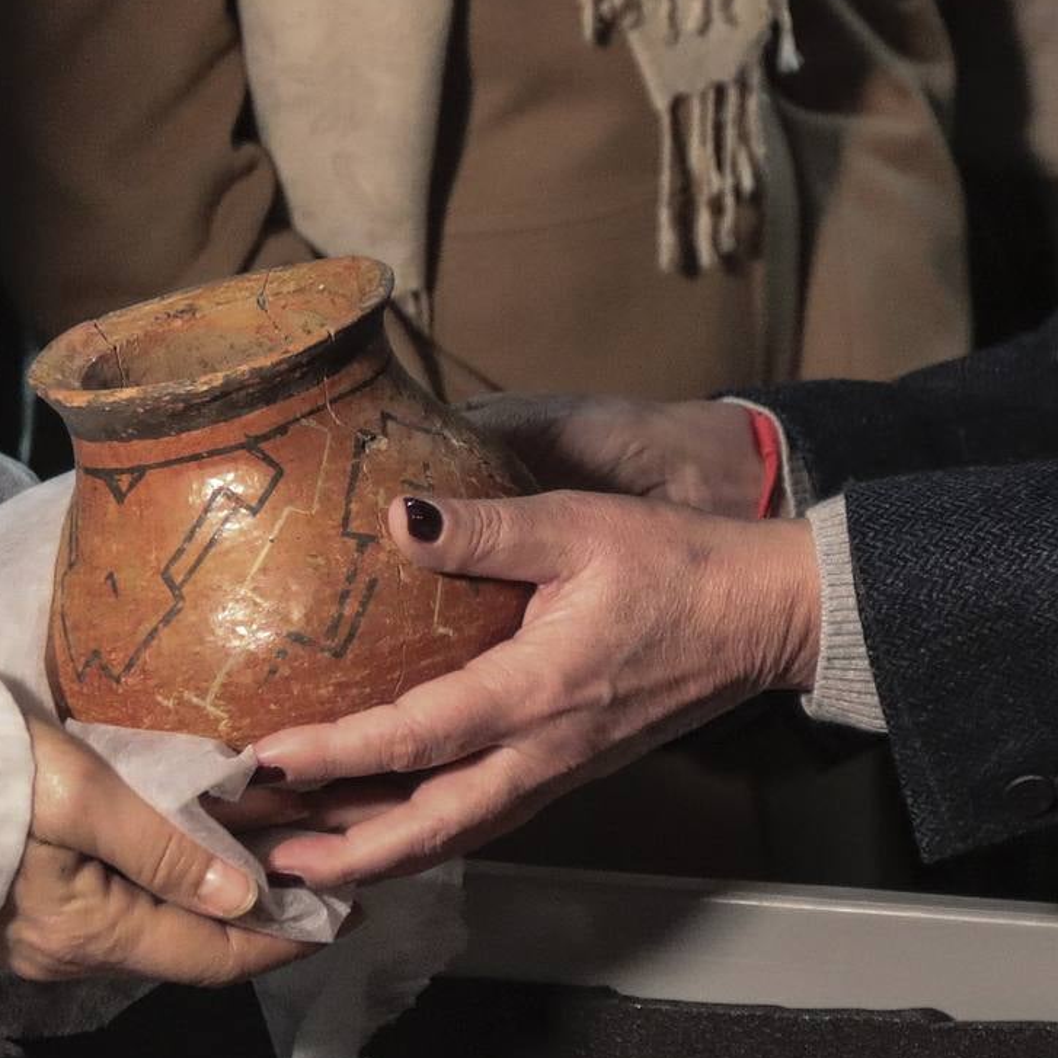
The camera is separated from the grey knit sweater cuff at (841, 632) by 30.5 inches.
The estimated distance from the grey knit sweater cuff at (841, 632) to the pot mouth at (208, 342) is 8.0 inches.
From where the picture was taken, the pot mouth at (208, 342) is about 29.8 inches away.
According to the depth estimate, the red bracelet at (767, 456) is 37.0 inches from the camera.
